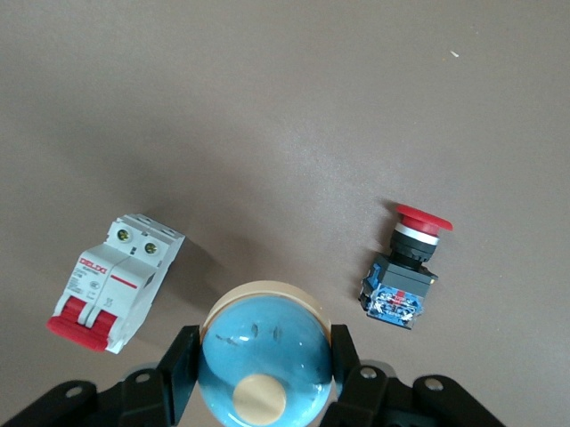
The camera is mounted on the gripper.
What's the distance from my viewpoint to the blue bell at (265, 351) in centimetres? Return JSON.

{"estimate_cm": 13.1}

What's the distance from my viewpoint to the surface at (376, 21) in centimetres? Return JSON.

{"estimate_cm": 23.3}

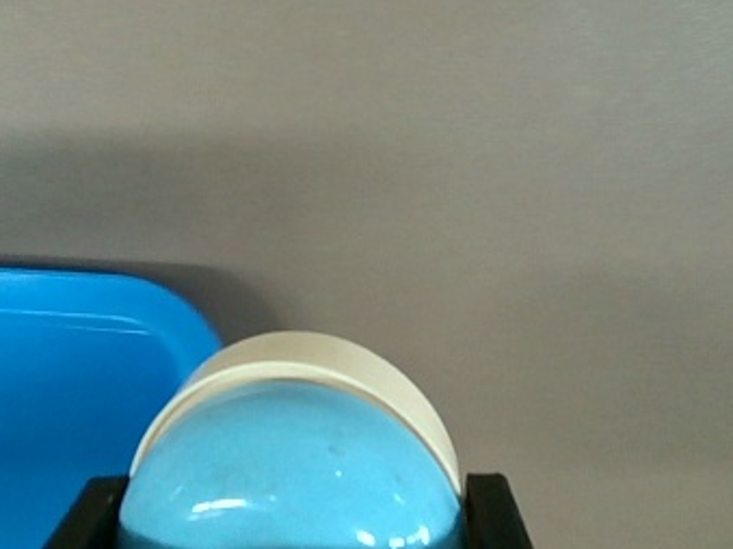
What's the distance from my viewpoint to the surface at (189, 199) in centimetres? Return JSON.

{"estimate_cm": 28.2}

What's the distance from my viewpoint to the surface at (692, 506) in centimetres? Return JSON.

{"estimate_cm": 29.0}

